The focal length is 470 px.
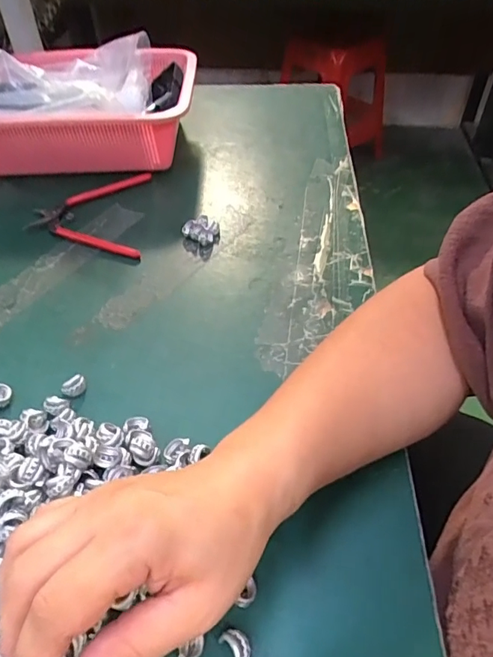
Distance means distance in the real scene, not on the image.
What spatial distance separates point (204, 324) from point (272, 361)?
0.069 meters

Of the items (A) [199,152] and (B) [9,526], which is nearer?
(B) [9,526]

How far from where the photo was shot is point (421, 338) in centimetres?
29.6

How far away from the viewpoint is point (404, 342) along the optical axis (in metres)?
0.293

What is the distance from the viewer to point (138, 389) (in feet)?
1.165

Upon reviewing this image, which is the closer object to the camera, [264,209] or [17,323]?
[17,323]

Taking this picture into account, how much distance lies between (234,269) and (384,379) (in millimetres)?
212

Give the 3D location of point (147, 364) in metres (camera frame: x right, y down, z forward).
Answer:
(-0.078, 0.028, 0.372)

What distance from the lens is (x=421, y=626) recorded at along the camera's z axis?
0.250 metres

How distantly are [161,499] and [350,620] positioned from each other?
13.7cm

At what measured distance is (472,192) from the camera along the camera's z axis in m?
2.299

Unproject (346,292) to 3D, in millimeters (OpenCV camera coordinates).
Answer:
(90, -32, 427)

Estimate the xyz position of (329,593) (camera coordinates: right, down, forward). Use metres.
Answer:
(0.046, 0.145, 0.259)

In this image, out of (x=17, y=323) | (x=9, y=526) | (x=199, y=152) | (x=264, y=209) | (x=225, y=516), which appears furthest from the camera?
(x=199, y=152)

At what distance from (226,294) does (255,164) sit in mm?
238

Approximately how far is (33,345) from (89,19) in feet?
4.864

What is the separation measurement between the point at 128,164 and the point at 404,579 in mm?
491

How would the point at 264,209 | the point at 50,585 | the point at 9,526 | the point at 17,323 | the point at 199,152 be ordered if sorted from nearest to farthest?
the point at 50,585
the point at 9,526
the point at 17,323
the point at 264,209
the point at 199,152

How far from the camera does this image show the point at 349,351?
290mm

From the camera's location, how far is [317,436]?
0.800 ft

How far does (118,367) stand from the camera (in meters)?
0.370

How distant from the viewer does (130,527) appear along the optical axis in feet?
0.590

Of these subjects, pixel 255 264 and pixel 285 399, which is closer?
pixel 285 399
